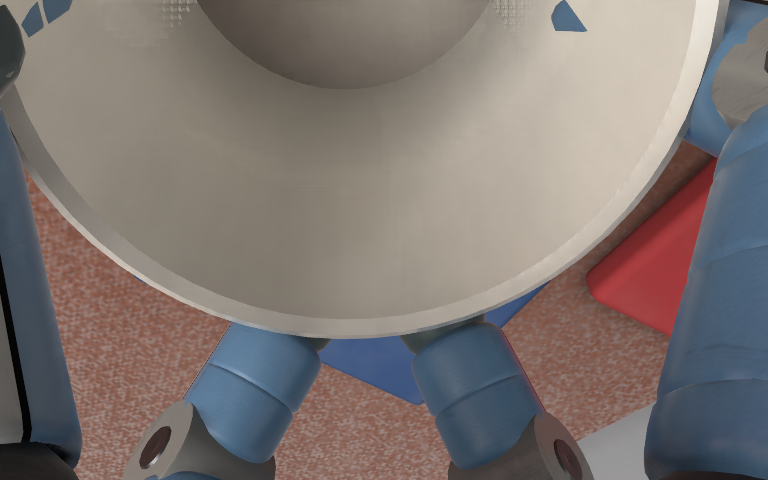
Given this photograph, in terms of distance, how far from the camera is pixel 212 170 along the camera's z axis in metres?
0.125

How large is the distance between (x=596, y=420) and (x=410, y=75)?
44.2cm

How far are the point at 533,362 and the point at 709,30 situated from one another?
445 mm

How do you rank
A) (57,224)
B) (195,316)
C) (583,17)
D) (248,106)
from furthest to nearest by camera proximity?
(195,316) → (57,224) → (248,106) → (583,17)

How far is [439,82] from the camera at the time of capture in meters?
0.166

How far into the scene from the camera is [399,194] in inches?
5.29

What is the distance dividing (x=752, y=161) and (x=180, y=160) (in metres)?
0.088

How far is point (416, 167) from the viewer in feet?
0.461

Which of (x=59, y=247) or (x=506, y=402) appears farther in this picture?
(x=59, y=247)

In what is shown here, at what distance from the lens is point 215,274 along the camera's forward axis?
0.105m

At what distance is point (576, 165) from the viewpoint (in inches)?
4.23

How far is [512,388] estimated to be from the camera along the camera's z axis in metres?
0.133

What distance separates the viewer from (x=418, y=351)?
14.3cm

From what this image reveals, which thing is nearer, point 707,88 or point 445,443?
point 707,88

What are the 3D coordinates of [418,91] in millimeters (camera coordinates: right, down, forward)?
(8, -36, 168)

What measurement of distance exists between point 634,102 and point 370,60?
90mm

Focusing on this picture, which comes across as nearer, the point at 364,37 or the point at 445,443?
the point at 445,443

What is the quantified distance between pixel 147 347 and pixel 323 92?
37.9 cm

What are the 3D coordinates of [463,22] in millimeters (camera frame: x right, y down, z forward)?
(20, -54, 171)

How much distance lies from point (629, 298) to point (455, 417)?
342 millimetres

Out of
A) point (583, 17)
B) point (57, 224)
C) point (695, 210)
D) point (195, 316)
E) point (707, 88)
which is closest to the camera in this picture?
point (707, 88)

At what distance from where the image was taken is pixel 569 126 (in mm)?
114

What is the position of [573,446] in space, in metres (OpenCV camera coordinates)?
(0.038, 0.041, 0.137)
